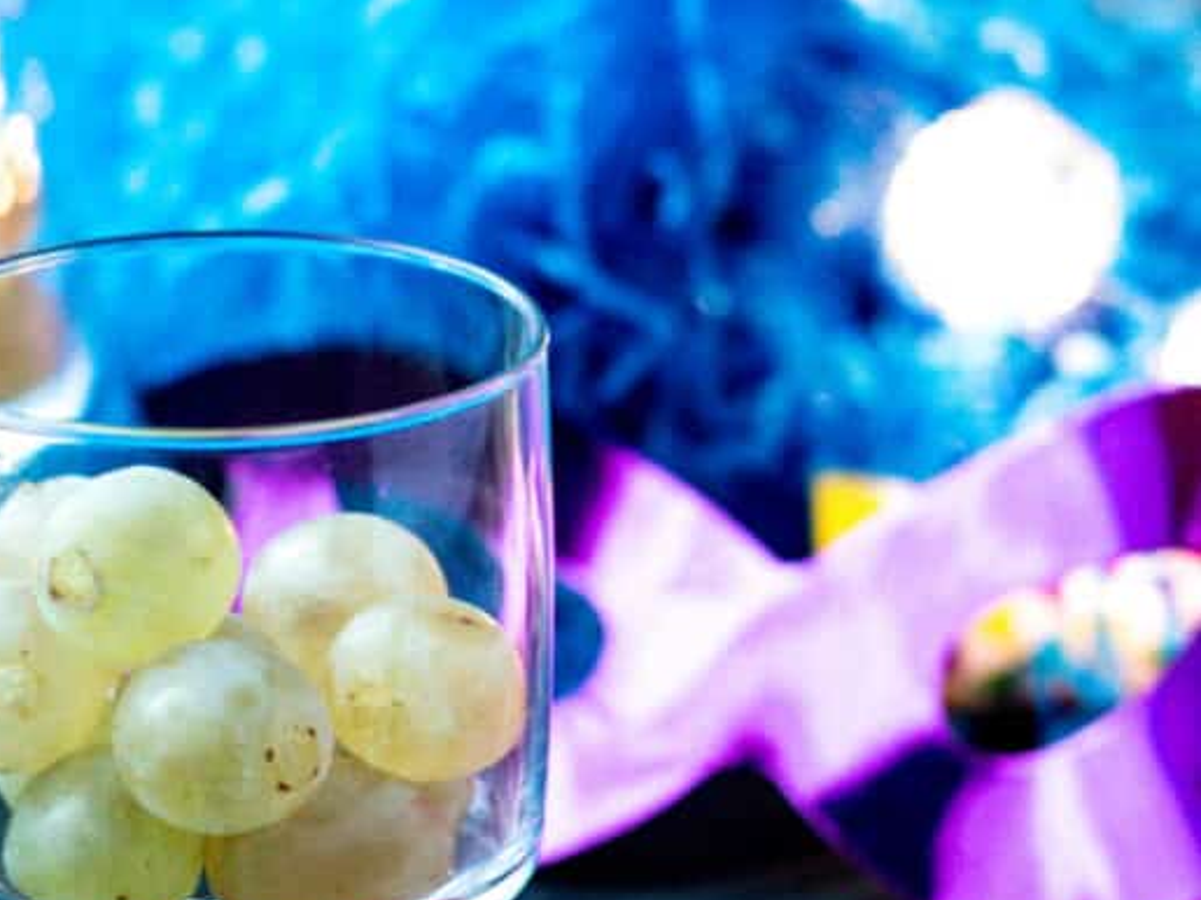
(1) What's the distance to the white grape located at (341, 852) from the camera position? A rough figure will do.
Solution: Judging by eye, the white grape located at (341, 852) is 411mm from the camera.
